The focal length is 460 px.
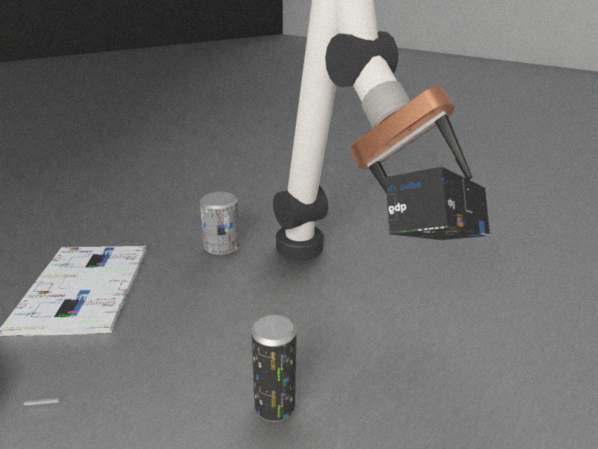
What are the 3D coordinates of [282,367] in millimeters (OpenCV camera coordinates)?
(-19, 167, 538)

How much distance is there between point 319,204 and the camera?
88.9 cm

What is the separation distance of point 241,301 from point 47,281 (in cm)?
34.9

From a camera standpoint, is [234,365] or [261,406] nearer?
[261,406]

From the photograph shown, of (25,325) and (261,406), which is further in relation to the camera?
(25,325)

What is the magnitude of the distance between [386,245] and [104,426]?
623mm

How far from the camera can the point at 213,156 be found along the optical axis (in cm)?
143.8

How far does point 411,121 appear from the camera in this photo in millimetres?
619

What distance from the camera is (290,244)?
35.54 inches

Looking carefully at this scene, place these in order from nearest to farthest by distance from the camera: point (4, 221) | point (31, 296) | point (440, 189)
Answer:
1. point (440, 189)
2. point (31, 296)
3. point (4, 221)

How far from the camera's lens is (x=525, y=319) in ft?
2.515

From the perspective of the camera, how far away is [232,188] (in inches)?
47.97

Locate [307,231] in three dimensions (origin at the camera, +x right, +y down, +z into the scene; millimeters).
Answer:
(17, 14, 909)

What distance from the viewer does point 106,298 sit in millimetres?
779

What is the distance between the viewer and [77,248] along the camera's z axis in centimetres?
92.0

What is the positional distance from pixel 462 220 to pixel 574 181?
0.949 metres

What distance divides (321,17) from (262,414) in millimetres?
557
